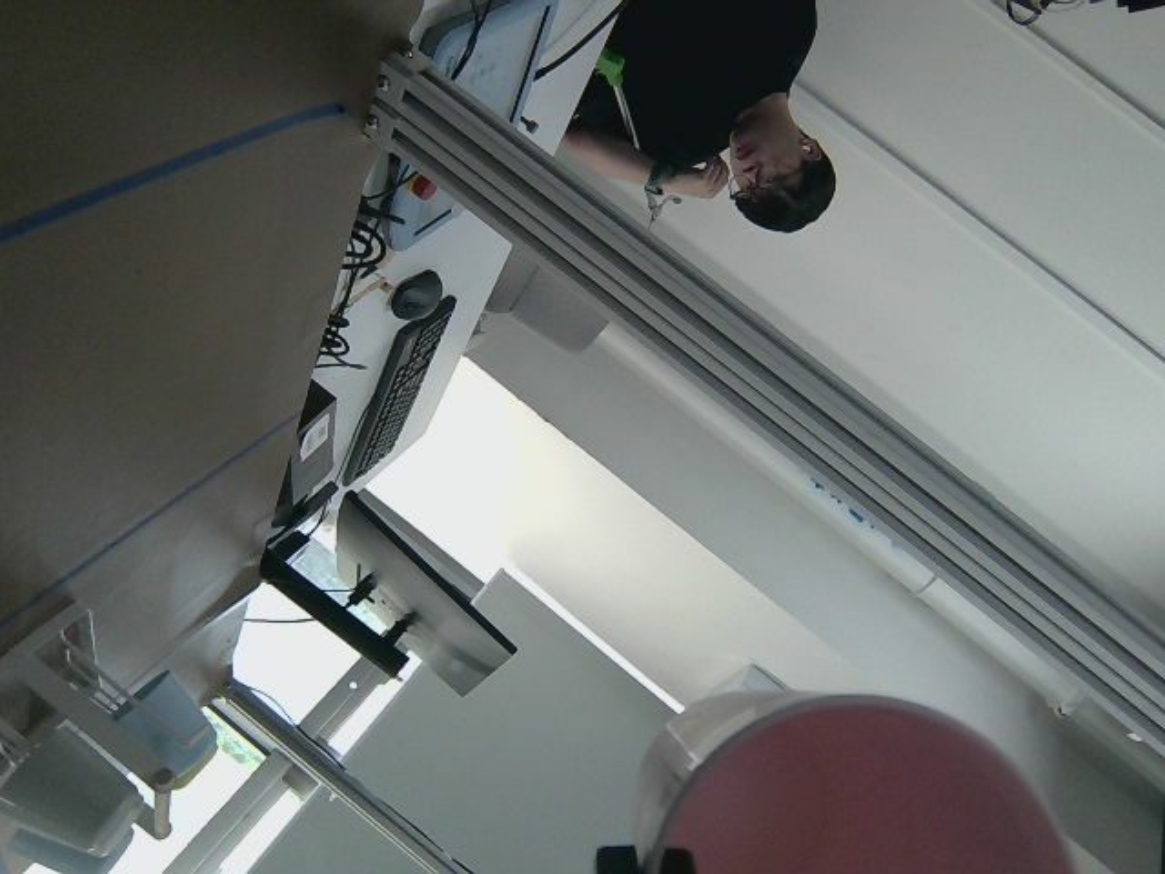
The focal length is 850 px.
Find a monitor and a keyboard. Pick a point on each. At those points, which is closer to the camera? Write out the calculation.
Monitor: at (423, 590), depth ≈ 117.6 cm
Keyboard: at (410, 341), depth ≈ 141.5 cm
Depths: 117.6 < 141.5
Closer: monitor
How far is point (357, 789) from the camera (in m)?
1.397
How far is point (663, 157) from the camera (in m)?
1.752
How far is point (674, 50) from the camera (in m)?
1.595
